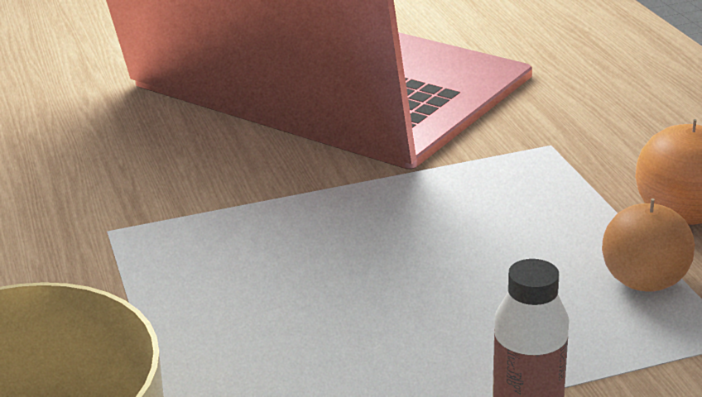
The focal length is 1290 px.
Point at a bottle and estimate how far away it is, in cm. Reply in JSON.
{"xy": [531, 333], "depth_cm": 76.0}
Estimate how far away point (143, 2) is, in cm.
116.0
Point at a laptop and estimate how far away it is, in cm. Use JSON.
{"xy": [314, 70], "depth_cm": 108.2}
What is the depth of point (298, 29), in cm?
106.2
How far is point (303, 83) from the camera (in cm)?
110.1
